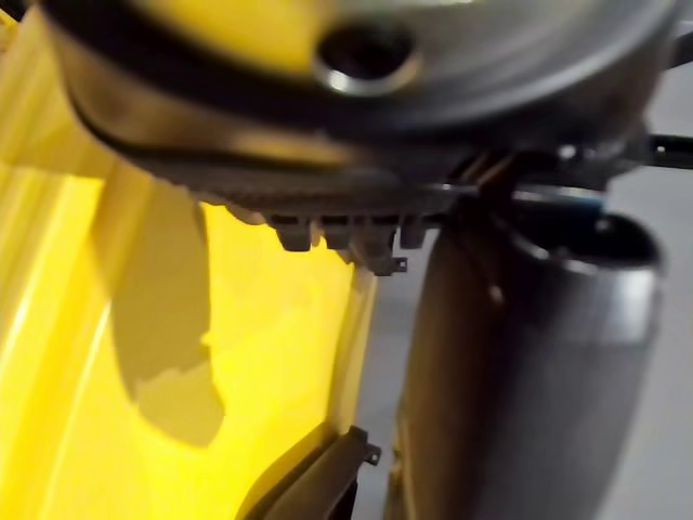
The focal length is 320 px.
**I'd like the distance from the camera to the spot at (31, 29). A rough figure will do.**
8 cm

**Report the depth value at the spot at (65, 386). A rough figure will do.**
8 cm

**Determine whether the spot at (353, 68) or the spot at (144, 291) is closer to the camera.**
the spot at (353, 68)

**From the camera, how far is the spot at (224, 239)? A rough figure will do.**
15 cm

